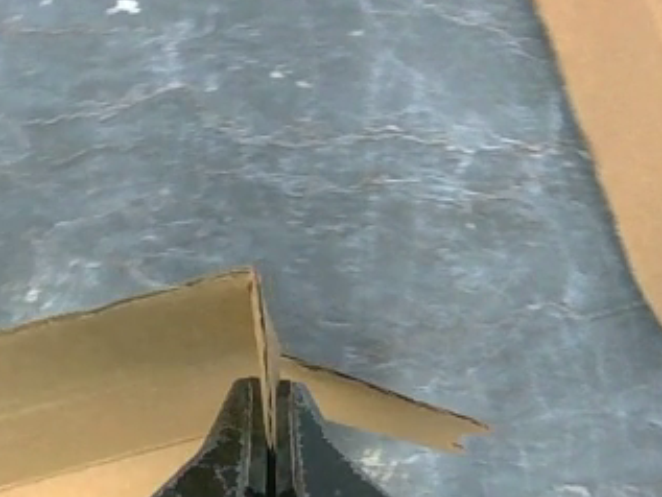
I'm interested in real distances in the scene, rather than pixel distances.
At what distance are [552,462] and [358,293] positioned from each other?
94mm

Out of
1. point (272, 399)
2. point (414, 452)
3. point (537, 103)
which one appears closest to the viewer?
point (272, 399)

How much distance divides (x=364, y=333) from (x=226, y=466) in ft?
0.672

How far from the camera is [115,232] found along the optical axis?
0.305 metres

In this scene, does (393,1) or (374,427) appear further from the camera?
(393,1)

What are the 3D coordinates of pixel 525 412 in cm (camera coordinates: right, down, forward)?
(7.1, 6.1, 30.2)

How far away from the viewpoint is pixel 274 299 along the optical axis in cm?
30.4

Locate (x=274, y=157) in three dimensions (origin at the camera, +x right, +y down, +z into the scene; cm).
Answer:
(-2.2, -3.4, 31.2)

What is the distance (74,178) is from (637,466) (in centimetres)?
23.6

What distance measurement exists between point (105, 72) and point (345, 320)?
5.22 inches

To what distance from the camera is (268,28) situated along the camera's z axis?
319mm

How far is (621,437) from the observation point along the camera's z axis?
0.991 ft

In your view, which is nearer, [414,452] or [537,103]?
[414,452]

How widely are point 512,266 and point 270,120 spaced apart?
0.349 feet

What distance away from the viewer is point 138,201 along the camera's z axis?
1.009ft

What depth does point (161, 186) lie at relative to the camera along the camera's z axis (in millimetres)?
309

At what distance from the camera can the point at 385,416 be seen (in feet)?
0.981

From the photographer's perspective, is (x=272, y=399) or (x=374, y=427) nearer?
(x=272, y=399)

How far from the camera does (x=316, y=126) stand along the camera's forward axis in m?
0.314

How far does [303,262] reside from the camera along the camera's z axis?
30.7cm

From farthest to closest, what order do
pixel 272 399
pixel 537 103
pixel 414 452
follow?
pixel 537 103 → pixel 414 452 → pixel 272 399

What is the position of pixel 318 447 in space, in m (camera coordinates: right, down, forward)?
(-0.002, 0.027, 0.109)

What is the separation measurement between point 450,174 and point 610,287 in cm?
7.3
